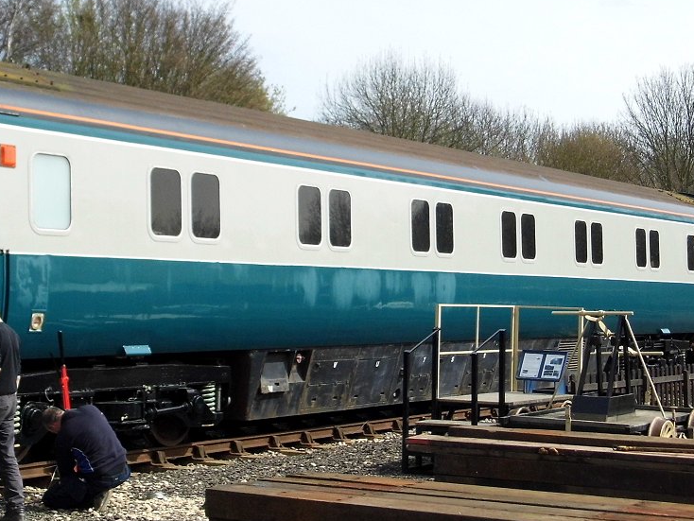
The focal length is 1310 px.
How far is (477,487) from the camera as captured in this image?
21.4 ft

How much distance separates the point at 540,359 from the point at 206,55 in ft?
82.0

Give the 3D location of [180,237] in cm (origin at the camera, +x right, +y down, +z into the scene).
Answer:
(-162, -22, 1264)

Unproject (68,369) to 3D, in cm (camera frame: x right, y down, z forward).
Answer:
(-255, 100, 1194)

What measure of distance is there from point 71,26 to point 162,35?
2547mm

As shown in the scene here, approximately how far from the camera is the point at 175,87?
118 ft

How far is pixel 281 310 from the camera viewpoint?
13950 millimetres

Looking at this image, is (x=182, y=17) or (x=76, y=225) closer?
(x=76, y=225)

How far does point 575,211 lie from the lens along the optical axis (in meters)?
19.4

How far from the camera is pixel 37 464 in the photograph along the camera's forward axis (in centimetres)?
1197

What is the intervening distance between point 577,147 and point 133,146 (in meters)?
43.3

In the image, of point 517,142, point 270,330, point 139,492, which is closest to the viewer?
point 139,492

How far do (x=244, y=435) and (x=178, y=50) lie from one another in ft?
73.7

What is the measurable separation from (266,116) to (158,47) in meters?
22.5

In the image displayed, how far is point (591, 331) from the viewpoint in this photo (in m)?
17.7

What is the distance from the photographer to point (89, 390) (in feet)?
38.9

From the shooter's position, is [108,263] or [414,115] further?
[414,115]

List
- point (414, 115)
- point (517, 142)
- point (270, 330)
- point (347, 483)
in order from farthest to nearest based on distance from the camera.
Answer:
point (517, 142) > point (414, 115) > point (270, 330) > point (347, 483)

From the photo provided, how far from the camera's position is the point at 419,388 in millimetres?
17171

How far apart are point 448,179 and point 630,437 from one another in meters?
8.88

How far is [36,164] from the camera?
11.2 metres

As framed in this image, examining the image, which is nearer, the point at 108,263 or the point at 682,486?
the point at 682,486

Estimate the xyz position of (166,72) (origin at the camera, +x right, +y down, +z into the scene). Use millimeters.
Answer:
(-4972, -5193, 35985)
